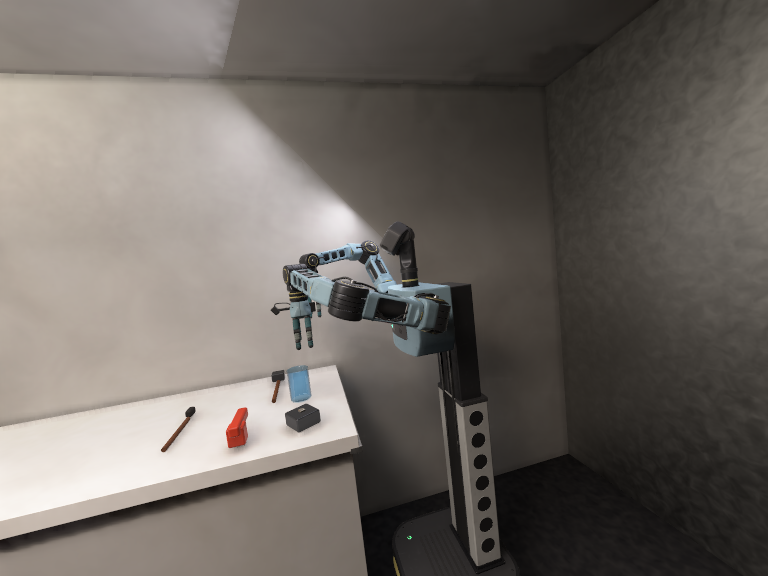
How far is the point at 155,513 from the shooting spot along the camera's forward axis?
2.983ft

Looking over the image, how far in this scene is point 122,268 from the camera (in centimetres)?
145.1

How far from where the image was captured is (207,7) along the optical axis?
3.626ft

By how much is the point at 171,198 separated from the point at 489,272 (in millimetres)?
1739

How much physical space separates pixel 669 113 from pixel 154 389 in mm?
2632

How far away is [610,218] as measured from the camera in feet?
5.38

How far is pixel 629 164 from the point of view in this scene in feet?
4.96

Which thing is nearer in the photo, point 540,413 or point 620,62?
point 620,62

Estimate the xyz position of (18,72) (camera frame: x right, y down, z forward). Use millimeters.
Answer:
(-1537, -906, 1316)

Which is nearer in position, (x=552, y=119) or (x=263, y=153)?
(x=263, y=153)

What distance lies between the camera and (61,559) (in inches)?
33.82

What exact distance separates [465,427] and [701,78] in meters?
1.62

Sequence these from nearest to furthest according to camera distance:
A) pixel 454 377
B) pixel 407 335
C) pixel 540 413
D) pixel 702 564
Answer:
pixel 407 335 → pixel 454 377 → pixel 702 564 → pixel 540 413

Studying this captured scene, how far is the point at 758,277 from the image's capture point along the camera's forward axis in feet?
3.71

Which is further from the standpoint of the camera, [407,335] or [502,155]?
[502,155]

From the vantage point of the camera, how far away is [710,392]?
1.31 m

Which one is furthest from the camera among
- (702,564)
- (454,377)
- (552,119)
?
(552,119)

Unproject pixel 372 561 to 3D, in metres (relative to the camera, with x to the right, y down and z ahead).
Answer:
(-0.056, 1.334, 1.527)

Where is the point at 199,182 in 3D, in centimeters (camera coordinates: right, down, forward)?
(-88.9, -50.8, 150.8)

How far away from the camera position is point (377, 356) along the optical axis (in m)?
1.77

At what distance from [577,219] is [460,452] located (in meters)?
1.48

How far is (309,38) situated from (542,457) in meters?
2.69

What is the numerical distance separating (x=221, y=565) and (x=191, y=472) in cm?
33.9
